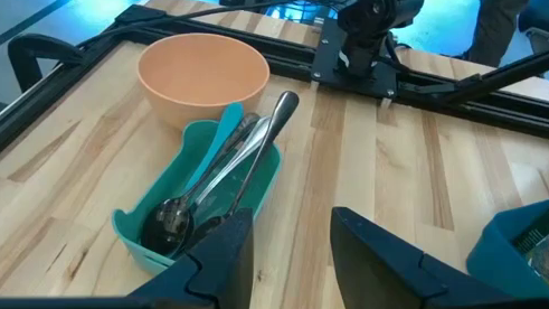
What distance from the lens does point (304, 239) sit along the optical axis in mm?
357

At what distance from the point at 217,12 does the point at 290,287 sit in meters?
0.526

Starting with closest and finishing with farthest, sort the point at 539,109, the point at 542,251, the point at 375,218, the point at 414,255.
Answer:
the point at 414,255
the point at 542,251
the point at 375,218
the point at 539,109

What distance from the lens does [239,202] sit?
0.350m

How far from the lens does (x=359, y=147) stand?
0.466 m

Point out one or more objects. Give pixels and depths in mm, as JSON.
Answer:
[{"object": "teal tray", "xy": [197, 208], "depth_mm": 335}]

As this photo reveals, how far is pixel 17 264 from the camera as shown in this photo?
29.6cm

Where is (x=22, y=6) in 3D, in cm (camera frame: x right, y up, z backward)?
(-166.5, 98.1, -234.3)

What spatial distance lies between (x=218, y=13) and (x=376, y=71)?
12.38 inches

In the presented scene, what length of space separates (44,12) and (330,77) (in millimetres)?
2534

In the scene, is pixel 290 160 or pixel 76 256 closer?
pixel 76 256

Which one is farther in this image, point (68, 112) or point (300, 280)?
point (68, 112)

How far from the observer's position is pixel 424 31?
2.598m

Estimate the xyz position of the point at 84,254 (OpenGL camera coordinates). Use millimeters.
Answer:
(-168, -89, -312)

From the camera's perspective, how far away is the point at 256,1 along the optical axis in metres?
1.846

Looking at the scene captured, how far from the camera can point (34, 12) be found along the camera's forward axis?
7.563 ft

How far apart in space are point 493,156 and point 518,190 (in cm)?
6.0

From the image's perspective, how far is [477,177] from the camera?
1.496 feet
